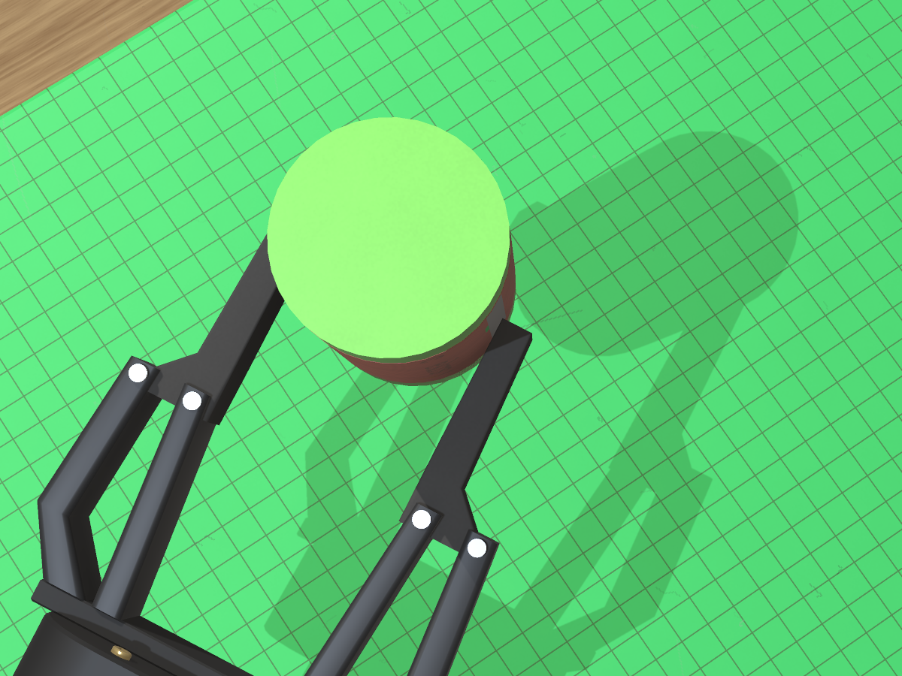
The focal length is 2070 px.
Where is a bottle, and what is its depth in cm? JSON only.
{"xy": [395, 249], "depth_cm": 44.7}
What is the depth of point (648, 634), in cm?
71.0
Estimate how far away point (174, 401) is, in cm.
50.6
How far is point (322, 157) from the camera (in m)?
0.449
